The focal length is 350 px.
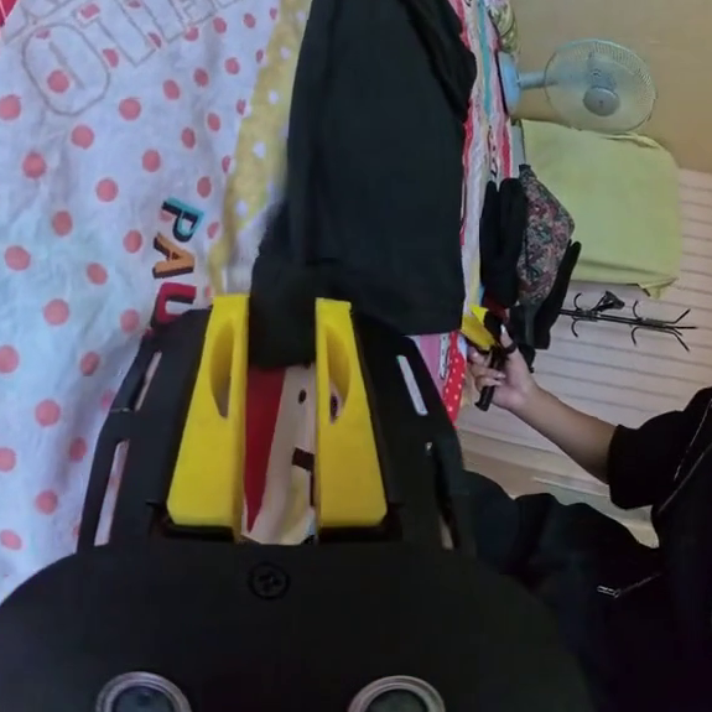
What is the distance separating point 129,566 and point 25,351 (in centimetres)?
7.1

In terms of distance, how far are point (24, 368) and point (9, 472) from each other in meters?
0.033

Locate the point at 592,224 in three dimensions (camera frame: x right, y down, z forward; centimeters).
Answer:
(144.8, -71.0, 176.5)

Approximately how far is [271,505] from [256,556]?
0.522ft

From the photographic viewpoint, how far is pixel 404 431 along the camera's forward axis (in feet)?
0.278

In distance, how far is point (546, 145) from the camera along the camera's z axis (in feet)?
5.817

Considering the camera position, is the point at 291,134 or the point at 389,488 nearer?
the point at 389,488

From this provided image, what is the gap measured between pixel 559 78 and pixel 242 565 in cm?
154.9

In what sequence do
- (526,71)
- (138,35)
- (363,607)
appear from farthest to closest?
(526,71) → (138,35) → (363,607)

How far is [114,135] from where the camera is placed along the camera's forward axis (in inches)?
3.17

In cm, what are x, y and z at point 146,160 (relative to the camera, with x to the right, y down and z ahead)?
(-7.1, -6.8, 9.4)

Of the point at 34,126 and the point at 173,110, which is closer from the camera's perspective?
the point at 34,126

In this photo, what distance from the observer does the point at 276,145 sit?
15.0 cm

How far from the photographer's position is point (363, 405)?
0.088 meters

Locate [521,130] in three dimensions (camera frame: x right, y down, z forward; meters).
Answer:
(1.113, -1.343, 1.801)

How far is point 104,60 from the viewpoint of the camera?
67 mm

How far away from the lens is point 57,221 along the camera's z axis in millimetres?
73

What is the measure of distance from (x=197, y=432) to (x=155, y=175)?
9.3cm

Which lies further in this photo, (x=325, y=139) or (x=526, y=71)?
(x=526, y=71)

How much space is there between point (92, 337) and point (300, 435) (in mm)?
142

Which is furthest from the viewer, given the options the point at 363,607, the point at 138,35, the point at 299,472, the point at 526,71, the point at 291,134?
the point at 526,71

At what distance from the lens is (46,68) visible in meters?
0.052

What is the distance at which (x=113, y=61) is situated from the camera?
0.069 m
